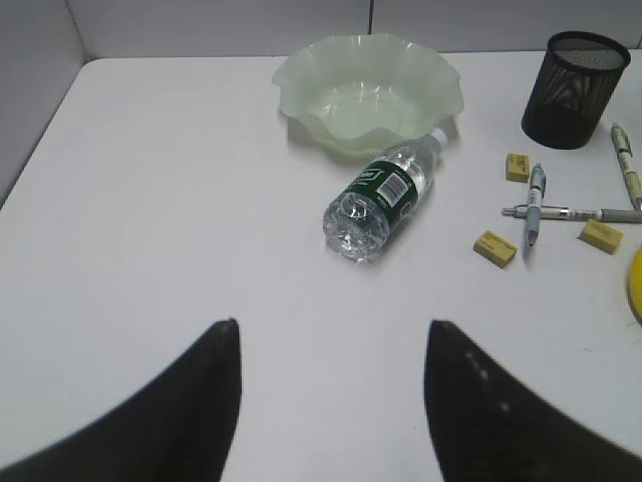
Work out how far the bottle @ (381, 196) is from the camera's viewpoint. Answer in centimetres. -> 42 centimeters.
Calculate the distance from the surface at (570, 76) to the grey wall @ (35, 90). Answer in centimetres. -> 59 centimeters.
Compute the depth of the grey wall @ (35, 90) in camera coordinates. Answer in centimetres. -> 58 centimeters.
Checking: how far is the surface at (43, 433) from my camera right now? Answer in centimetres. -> 35 centimeters.
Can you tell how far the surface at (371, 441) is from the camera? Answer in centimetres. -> 34 centimeters.
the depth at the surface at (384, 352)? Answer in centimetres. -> 39 centimeters.
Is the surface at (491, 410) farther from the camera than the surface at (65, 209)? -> No.
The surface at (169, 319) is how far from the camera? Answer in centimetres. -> 41 centimeters.
